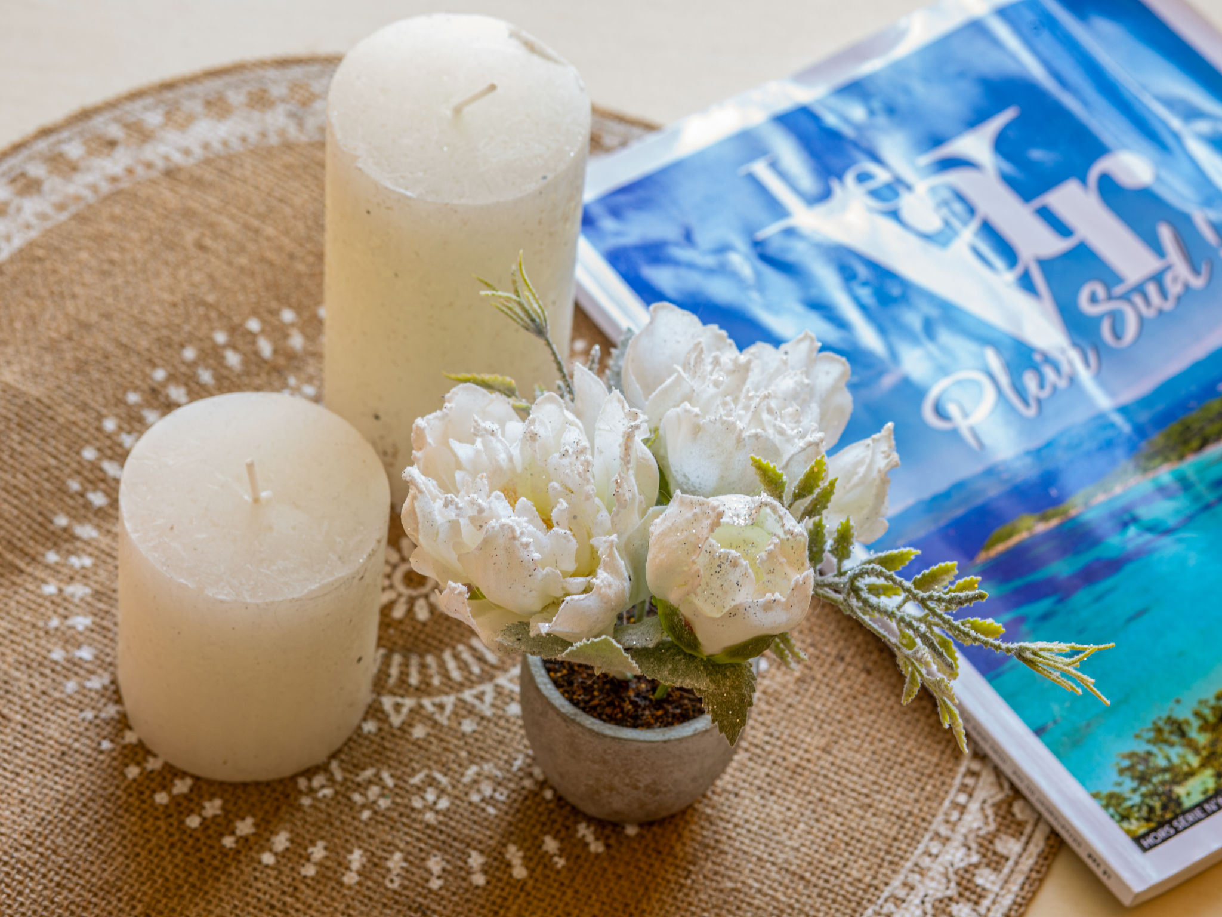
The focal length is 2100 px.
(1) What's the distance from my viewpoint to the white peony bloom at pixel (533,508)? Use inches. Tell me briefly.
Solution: Depth: 19.4in.
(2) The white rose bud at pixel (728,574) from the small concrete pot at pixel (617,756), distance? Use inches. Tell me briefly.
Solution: Close to 5.3in.
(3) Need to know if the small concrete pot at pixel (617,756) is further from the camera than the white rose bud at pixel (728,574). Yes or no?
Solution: Yes.
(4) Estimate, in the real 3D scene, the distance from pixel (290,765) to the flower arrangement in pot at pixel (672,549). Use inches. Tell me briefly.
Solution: Somewhere around 8.3in.
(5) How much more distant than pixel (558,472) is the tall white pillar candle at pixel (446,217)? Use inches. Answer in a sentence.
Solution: The gap is 5.8in.
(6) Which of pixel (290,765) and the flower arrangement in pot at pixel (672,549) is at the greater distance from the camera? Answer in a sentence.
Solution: Pixel (290,765) is the farther one.
